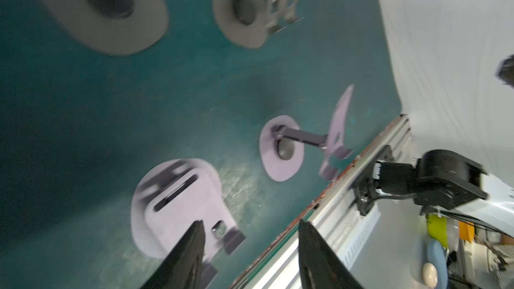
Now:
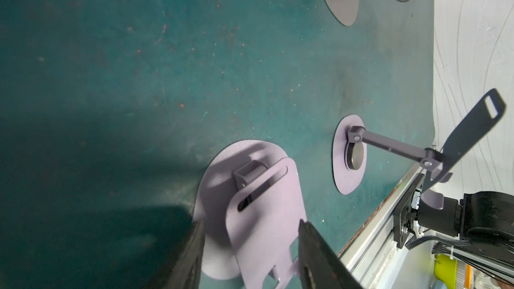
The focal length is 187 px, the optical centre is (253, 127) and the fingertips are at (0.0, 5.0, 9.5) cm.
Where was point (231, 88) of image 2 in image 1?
[147, 129]
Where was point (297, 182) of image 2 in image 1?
[213, 182]
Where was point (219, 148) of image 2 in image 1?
[144, 172]
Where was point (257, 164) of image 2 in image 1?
[174, 177]
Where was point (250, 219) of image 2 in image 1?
[166, 217]
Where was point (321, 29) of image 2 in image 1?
[227, 60]
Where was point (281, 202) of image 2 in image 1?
[195, 201]
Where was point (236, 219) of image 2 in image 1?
[153, 216]
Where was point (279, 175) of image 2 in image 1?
[191, 181]
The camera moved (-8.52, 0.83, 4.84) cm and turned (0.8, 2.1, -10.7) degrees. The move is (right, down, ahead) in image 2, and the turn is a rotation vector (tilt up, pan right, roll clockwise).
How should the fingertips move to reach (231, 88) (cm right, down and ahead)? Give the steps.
Match in image 1: (147, 129)
Lens distortion: small
Without the rotation = (147, 129) rotated by (-0.8, -2.1, 10.7) degrees = (139, 111)
Shift in x = 139 - 231 = -92 px
Pixels from centre = 139 - 253 = -114 px
Depth = (focal length * move right - pixels from centre * move ahead) / shift = (187 * (-8.52) - (-114) * 4.84) / (-92) = (-1593.24 - (-551.76)) / (-92) = -1041.48 / (-92) = 11.3 cm
Right of the camera ~ -1.3 cm
Down from the camera ~ -2.2 cm
From the fingertips = (right, down, depth) - fingertips = (-1.3, -2.2, 11.3) - (0.0, 5.0, 9.5) = (-1.3, -7.2, 1.8) cm
If I closed now, would that point be between the fingertips? no
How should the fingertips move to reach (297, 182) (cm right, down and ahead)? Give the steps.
Match in image 1: (213, 182)
Lens distortion: small
Without the rotation = (213, 182) rotated by (-0.8, -2.1, 10.7) degrees = (196, 176)
Shift in x = 196 - 297 = -101 px
Pixels from centre = 196 - 253 = -57 px
Depth = (focal length * move right - pixels from centre * move ahead) / shift = (187 * (-8.52) - (-57) * 4.84) / (-101) = (-1593.24 - (-275.88)) / (-101) = -1317.36 / (-101) = 13.0 cm
Right of the camera ~ 3.1 cm
Down from the camera ~ 3.6 cm
From the fingertips = (right, down, depth) - fingertips = (3.1, 3.6, 13.0) - (0.0, 5.0, 9.5) = (3.1, -1.4, 3.5) cm
If I closed now, would that point be between the fingertips? no
